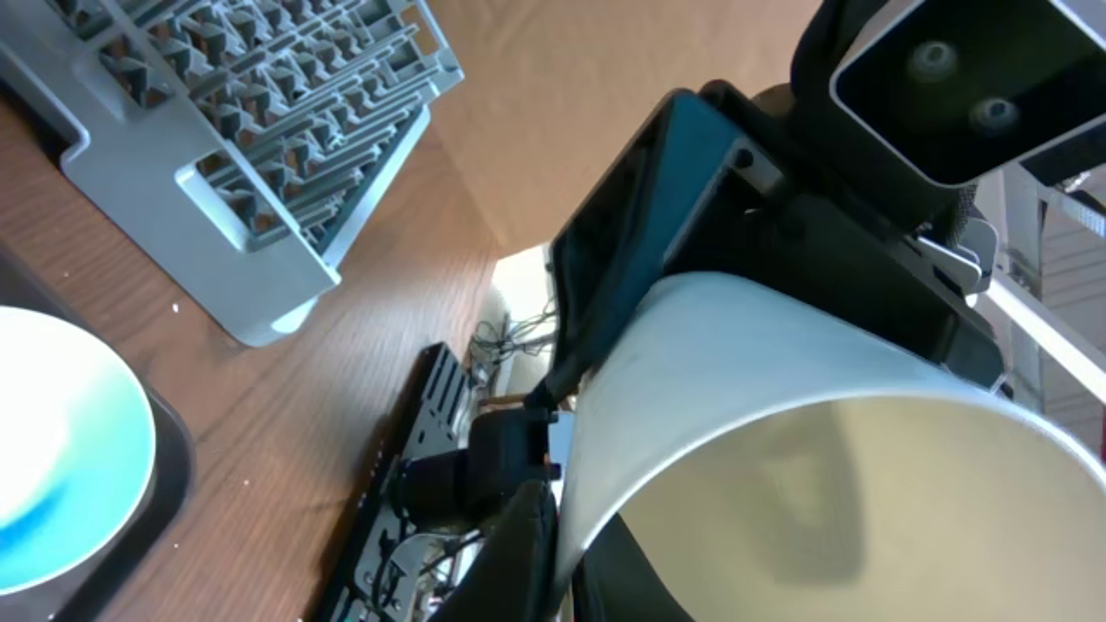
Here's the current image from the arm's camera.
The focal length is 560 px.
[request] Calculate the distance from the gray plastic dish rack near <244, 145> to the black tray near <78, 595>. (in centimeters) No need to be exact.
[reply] 34 centimetres
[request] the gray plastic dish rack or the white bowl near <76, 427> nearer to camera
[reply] the white bowl
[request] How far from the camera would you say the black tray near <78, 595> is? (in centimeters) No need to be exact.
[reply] 27 centimetres
